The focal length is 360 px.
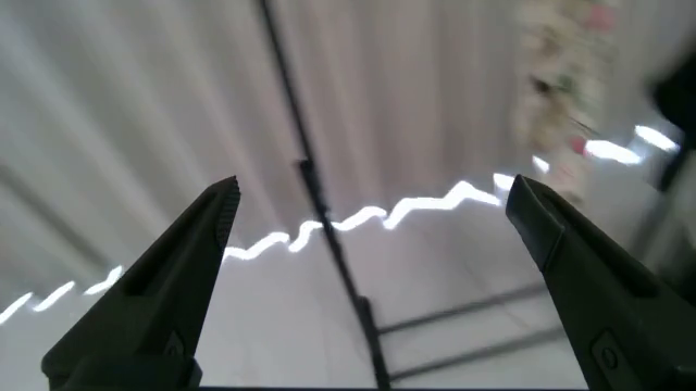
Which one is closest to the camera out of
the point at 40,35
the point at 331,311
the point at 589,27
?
the point at 589,27

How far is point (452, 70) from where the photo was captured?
1173 mm

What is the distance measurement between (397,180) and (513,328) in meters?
0.691

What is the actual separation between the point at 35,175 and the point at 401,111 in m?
1.198

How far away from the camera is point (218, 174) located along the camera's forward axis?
125.6 centimetres

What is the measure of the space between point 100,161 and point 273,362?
2.725ft

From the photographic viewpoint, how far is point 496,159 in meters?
1.502

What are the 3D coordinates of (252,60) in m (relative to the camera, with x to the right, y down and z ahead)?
(-0.268, -0.402, 1.040)

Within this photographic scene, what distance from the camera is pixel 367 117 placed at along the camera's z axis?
1.235 meters

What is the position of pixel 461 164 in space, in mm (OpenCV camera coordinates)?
(489, -134, 1476)

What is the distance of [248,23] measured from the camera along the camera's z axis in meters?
0.968

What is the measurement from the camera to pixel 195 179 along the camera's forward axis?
1.251 meters

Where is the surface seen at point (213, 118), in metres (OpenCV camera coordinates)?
(-0.414, -0.247, 1.123)

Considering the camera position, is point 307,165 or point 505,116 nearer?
point 307,165

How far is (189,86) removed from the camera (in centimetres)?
103.8

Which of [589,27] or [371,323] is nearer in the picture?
[589,27]

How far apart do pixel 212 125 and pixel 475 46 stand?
0.885 meters

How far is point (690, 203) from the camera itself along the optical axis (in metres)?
0.742

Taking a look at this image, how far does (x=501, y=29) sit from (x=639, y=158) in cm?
74.9

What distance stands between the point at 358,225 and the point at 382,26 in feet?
2.287

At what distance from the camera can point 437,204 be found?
4.484 feet

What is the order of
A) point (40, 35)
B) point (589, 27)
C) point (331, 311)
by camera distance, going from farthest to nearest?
point (331, 311)
point (40, 35)
point (589, 27)

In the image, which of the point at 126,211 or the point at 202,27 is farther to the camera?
the point at 126,211
